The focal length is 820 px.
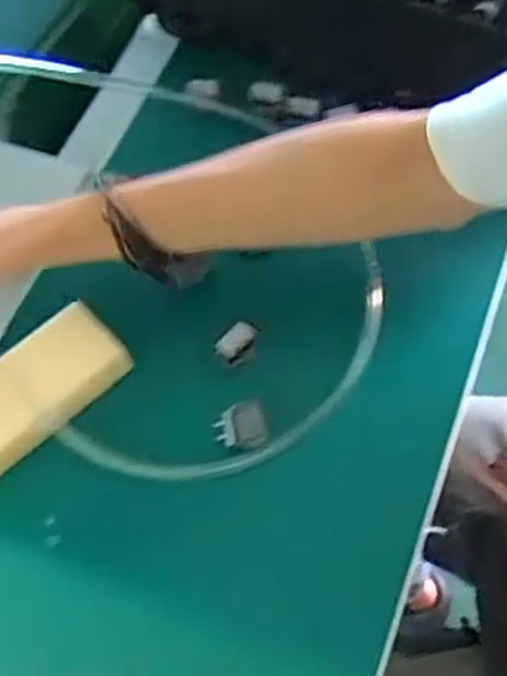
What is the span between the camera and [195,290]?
53.2 centimetres

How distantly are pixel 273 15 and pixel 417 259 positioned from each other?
190mm

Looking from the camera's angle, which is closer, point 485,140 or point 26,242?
point 485,140

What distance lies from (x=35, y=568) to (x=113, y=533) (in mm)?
47

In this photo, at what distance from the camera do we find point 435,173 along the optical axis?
42.5cm

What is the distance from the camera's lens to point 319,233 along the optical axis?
18.06 inches

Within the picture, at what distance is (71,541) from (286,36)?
34.9 centimetres

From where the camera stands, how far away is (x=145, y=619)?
18.41 inches

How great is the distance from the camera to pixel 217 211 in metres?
0.46

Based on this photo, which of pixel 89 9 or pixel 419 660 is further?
pixel 89 9

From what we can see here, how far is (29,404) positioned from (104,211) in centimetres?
12.3

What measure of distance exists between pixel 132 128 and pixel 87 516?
0.27 m

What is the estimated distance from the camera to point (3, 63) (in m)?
0.55

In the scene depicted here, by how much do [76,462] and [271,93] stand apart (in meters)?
0.29

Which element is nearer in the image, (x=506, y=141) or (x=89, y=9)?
(x=506, y=141)

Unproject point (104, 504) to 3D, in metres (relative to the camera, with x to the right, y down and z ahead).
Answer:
(-0.085, 0.096, 0.486)

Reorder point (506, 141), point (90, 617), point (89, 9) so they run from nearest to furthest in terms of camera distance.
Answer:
point (506, 141), point (90, 617), point (89, 9)

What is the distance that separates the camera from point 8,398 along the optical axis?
19.32 inches

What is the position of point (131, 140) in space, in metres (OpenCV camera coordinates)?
(-0.085, -0.140, 0.594)

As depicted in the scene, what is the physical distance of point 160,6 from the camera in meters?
0.62

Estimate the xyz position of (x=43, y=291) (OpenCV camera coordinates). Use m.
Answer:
(-0.128, -0.029, 0.524)

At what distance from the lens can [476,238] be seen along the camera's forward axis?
0.52 m

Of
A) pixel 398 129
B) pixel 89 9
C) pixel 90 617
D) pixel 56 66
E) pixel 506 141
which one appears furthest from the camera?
pixel 89 9
